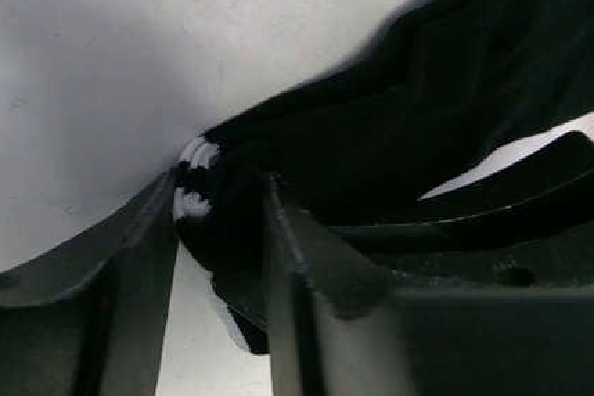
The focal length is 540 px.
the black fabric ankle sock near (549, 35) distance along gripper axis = 6.8 cm.
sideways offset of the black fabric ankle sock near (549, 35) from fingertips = Right by 11.8 cm.
